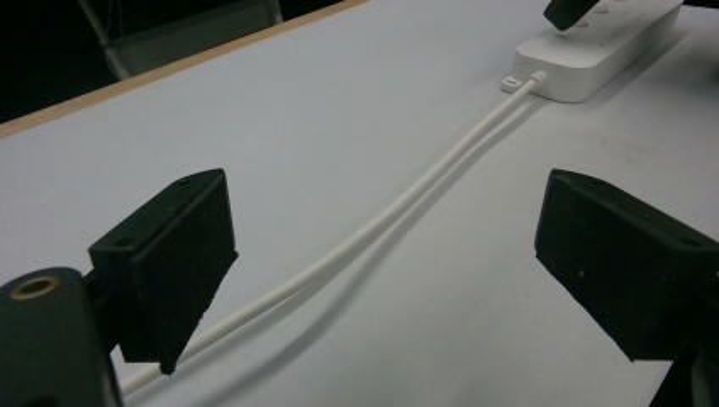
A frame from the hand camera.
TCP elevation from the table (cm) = 8.8
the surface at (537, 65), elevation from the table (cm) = 2.6
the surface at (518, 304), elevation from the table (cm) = 0.0
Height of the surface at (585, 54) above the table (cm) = 3.1
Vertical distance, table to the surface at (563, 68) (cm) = 2.8
